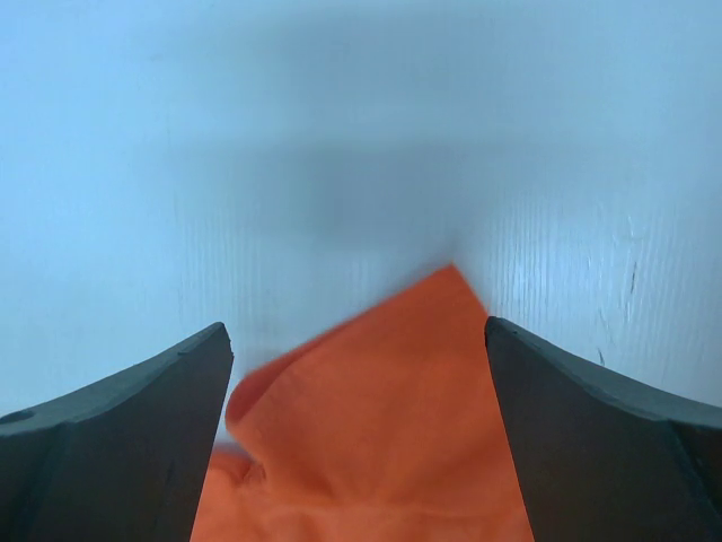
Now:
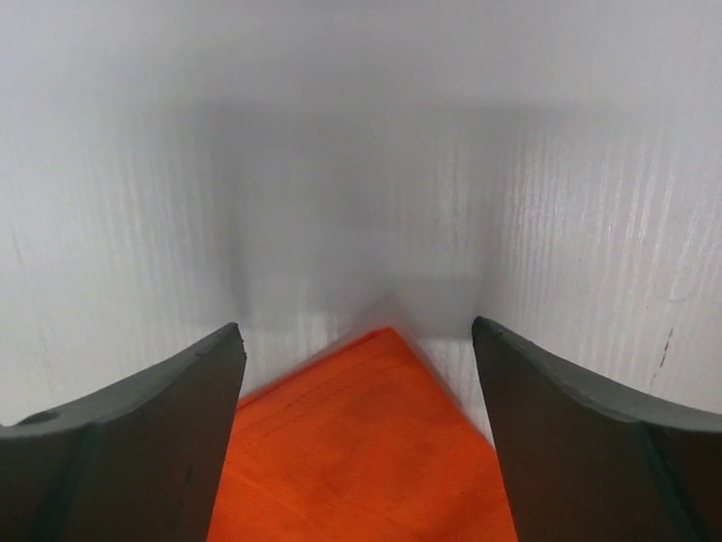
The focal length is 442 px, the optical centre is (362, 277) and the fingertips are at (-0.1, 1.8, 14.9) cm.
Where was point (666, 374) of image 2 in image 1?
[636, 299]
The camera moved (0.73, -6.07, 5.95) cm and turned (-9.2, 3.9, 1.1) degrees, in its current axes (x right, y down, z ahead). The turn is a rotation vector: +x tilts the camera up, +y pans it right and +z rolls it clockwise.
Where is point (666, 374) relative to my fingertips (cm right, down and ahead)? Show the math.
Same point in image 1: (636, 299)
Lens distortion: small
Without the rotation = (636, 299) rotated by (9.2, -3.9, -1.1) degrees = (597, 223)
Disparity in y = 223 - 374 = -151 px
Pixels from centre = 223 - 277 = -54 px
Depth = (focal length · move down - pixels from centre · move ahead) / disparity = (442 · (-6.07) - (-54) · 5.95) / (-151) = (-2682.94 - (-321.3)) / (-151) = -2361.64 / (-151) = 15.6 cm
Right of the camera ≈ 10.9 cm
Down from the camera ≈ 3.5 cm
From the fingertips = (right, down, depth) - fingertips = (10.9, 3.5, 15.6) - (-0.1, 1.8, 14.9) = (11.0, 1.7, 0.7) cm
If I closed now, would that point be between the fingertips? no
